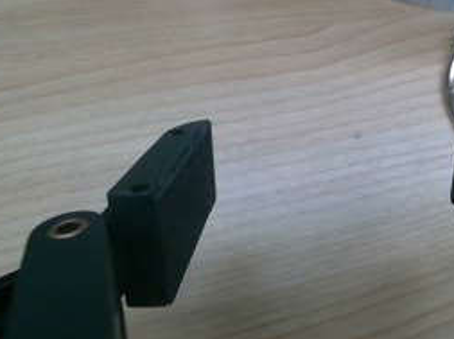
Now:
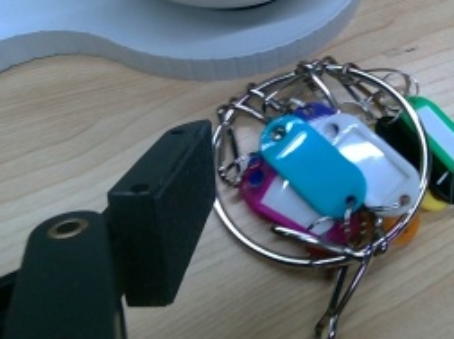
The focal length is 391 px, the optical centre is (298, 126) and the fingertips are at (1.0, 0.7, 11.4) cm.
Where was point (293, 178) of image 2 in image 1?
out of view
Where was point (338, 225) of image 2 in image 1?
out of view
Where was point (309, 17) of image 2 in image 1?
out of view
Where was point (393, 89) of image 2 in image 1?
out of view
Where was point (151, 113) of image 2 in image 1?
[382, 28]
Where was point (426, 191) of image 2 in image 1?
out of view
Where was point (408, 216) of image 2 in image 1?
out of view
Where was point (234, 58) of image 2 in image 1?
out of view
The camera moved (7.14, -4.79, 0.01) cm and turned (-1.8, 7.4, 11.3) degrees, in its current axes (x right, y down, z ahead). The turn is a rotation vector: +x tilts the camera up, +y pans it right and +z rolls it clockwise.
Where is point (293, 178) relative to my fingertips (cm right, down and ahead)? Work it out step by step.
In image 1: out of view, so can't triangulate
Depth ≈ 14.5 cm
Right of the camera = (x - centre x) × depth / focal length = (293 - 298) × 14.5 / 391 = -0.2 cm
Down from the camera = (y - centre y) × depth / focal length = (178 - 126) × 14.5 / 391 = 1.9 cm
Offset = (right, down, depth) - fingertips = (-0.2, 1.9, 14.5) - (1.0, 0.7, 11.4) = (-1.2, 1.2, 3.1) cm
Between the fingers? no
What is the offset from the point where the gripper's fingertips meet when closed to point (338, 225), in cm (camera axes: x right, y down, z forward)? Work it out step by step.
In image 1: out of view, so can't triangulate
Depth ≈ 13.8 cm
Right of the camera = (x - centre x) × depth / focal length = (338 - 298) × 13.8 / 391 = 1.4 cm
Down from the camera = (y - centre y) × depth / focal length = (225 - 126) × 13.8 / 391 = 3.5 cm
Offset = (right, down, depth) - fingertips = (1.4, 3.5, 13.8) - (1.0, 0.7, 11.4) = (0.4, 2.8, 2.4) cm
Between the fingers? no
